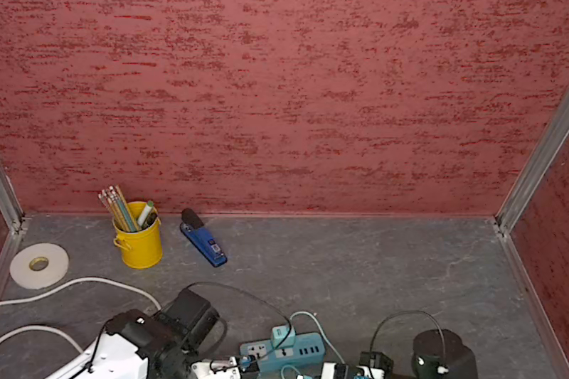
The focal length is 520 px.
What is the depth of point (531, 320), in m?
1.070
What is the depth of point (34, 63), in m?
0.967
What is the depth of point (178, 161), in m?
1.140
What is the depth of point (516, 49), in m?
0.946
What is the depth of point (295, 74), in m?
0.970
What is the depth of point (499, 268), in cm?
115.2
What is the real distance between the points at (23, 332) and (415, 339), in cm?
69.6
